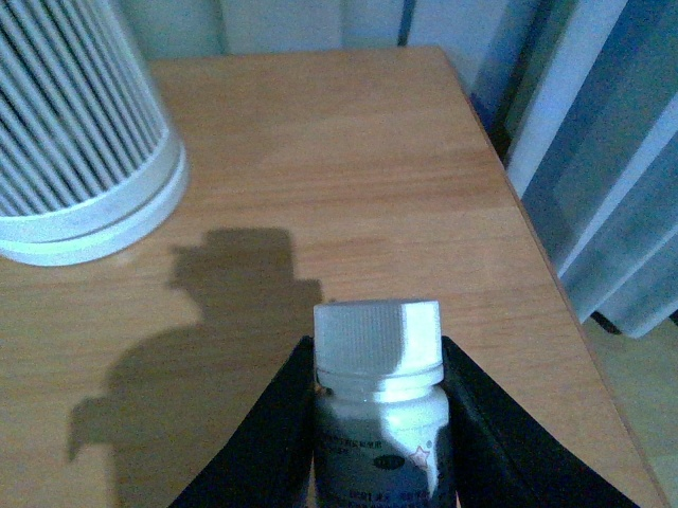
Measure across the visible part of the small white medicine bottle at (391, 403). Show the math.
True size ~ 2.5 cm
Edge pixels: (316, 403), (447, 403)
Apparent size = 447 - 316 = 131 px
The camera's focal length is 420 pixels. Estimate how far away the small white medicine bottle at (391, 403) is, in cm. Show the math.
Depth = focal length * true size / apparent size = 420 * 2.5 / 131 = 8.0 cm
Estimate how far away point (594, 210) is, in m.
0.44
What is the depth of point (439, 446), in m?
0.08
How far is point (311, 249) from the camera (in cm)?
23.2
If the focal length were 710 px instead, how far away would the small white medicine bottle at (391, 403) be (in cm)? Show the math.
Depth = focal length * true size / apparent size = 710 * 2.5 / 131 = 13.5 cm
